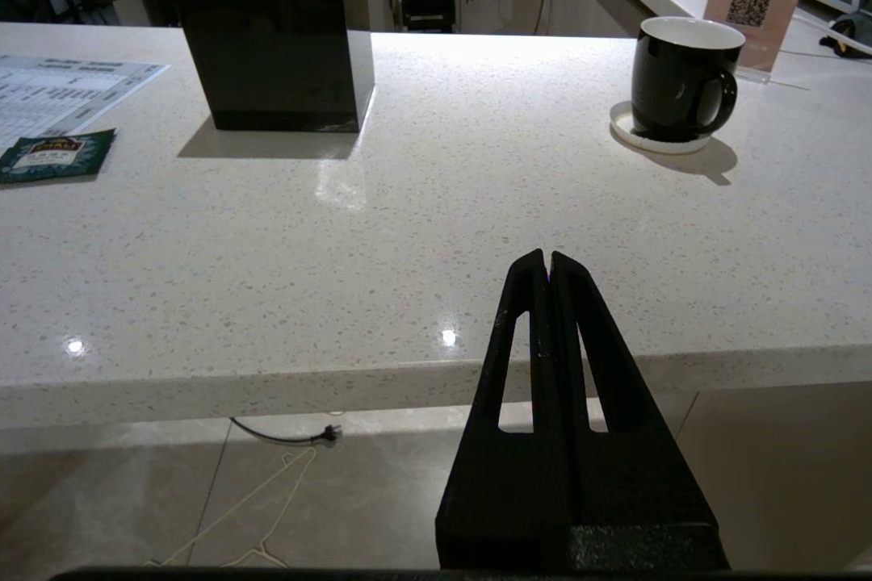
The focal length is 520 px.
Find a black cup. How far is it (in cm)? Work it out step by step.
Location: (685, 55)
Edges: (633, 73), (737, 89)
Span in the image = √((737 − 633)² + (89 − 73)²) = 105 px
Actual span ≈ 9.1 cm
Depth = focal length × actual span ÷ span in the image = 520 × 9.1 ÷ 105 = 45.1 cm
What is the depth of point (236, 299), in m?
0.317
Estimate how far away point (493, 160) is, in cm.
46.1
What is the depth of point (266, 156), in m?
0.448
